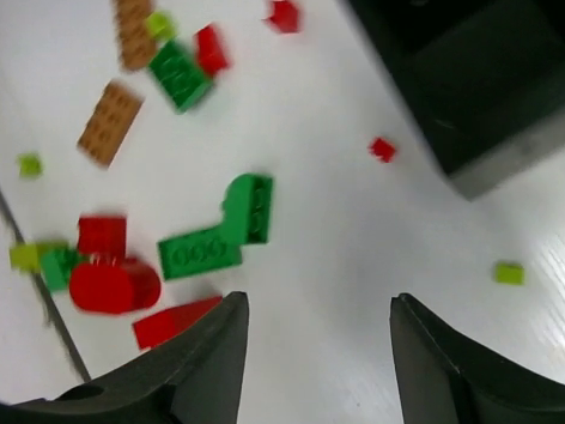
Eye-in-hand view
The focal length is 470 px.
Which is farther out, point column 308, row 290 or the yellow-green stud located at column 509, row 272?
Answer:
point column 308, row 290
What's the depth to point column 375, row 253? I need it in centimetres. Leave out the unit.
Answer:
30.3
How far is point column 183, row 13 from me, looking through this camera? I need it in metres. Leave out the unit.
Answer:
0.378
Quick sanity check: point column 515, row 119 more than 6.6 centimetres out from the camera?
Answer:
yes
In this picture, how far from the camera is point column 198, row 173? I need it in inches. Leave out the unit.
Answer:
14.4
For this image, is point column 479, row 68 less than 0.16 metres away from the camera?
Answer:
no
